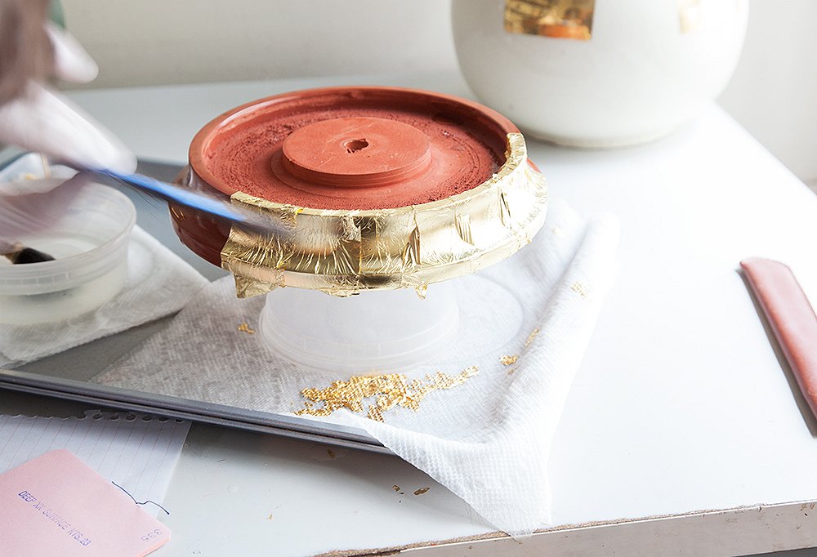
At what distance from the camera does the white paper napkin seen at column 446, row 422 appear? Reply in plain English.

The range from the camera to the white paper napkin seen at column 446, row 422 is 0.69 m.

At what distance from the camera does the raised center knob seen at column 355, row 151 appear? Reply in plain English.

The range from the camera to the raised center knob seen at column 355, row 151 is 0.73 m.

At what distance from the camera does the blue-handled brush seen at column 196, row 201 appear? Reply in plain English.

The range from the camera to the blue-handled brush seen at column 196, row 201 is 0.67 m.

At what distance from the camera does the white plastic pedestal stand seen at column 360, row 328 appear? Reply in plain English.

The range from the camera to the white plastic pedestal stand seen at column 360, row 328 is 0.73 m.

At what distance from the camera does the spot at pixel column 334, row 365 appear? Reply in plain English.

The range from the camera to the spot at pixel column 334, row 365 is 0.73 m.

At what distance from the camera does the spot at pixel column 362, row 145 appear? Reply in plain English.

The range from the camera to the spot at pixel column 362, row 145 is 0.74 m.

